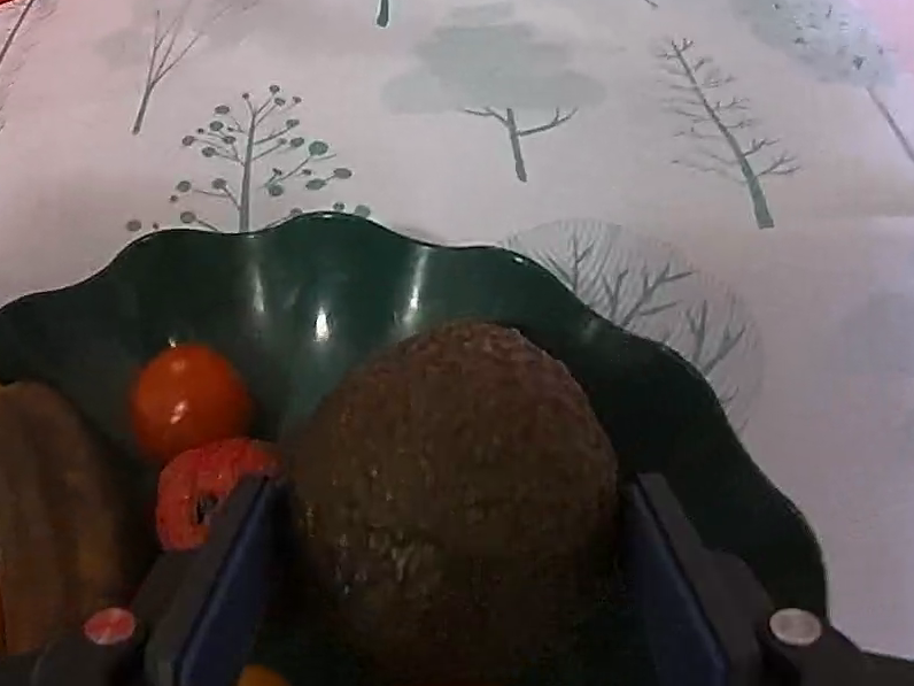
**Considering only width, is the avocado located at (456,476) narrow enough to pass between fingers opened to 1.3in?
(A) Yes (B) No**
B

**Would carrying the avocado located at (456,476) to the dark green plate located at (303,299) move it farther from the camera or closer to the camera?
(A) closer (B) farther**
B

**To place the avocado located at (456,476) at the dark green plate located at (303,299), which direction across the image would it travel, left or right?
(A) left (B) right**
A

**is the avocado located at (456,476) down or up from the dark green plate located at (303,299) in the frame
(A) down (B) up**
A

